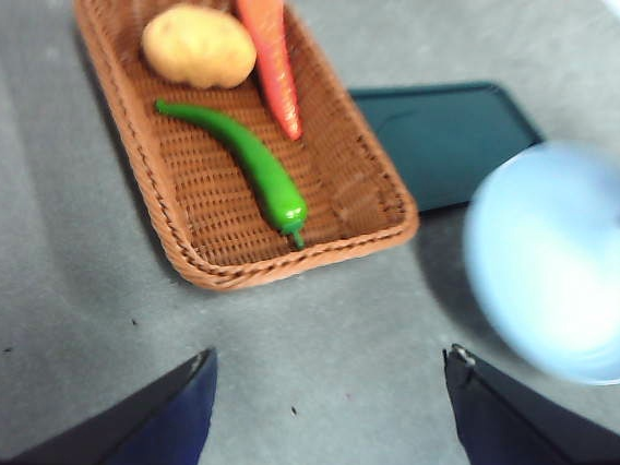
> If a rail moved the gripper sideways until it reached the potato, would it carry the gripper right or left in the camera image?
left
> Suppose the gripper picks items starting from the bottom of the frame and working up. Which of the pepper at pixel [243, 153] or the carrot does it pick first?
the pepper
